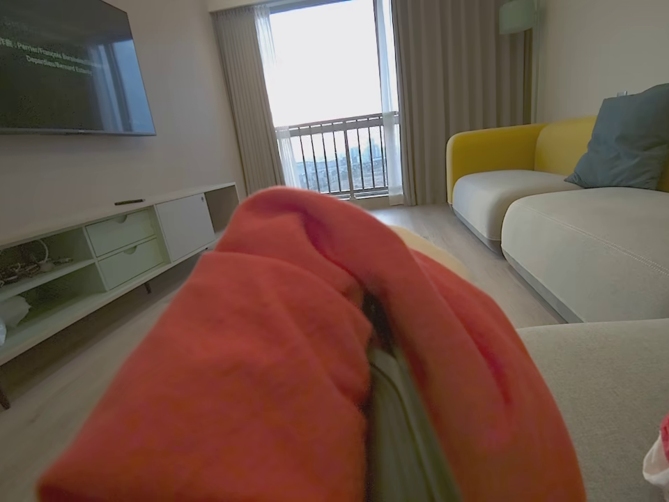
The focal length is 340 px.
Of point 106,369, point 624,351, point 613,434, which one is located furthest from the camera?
point 106,369

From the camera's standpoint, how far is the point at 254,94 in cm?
322.1

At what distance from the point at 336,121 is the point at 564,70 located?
1.92 metres

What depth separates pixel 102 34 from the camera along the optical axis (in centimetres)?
173.3

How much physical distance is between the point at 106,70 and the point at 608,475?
7.530 ft

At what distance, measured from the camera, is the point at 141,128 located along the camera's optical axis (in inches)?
77.84

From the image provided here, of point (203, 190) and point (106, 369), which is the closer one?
point (106, 369)

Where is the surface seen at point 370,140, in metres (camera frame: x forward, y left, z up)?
(3.435, -0.363, 1.099)

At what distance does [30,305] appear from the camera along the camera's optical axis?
1.36 m

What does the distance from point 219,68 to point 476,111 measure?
2.36m

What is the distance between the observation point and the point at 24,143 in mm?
1426

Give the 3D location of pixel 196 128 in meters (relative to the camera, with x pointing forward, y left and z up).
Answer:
(2.689, 1.054, 0.935)

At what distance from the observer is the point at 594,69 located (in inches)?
80.02

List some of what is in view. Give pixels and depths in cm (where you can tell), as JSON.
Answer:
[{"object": "TV cabinet", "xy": [67, 265], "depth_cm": 133.2}, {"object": "red fabric", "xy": [269, 362]}]

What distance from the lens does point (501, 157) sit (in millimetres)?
2405

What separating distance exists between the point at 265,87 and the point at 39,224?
2326 millimetres

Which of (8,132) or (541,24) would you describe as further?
(541,24)

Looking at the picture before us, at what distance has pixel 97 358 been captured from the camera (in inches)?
51.32
